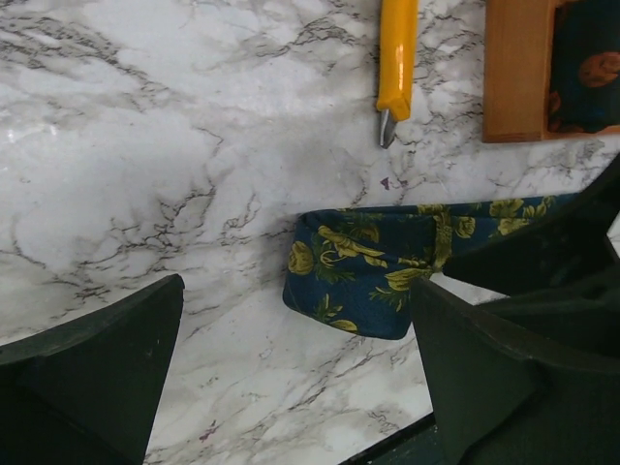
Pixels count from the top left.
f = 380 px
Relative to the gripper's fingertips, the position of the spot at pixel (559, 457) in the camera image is lower.
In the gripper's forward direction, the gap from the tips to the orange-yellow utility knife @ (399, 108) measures 0.135 m.
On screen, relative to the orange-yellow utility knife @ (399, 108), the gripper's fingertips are lower.
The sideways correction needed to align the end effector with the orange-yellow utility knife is 0.062 m right.
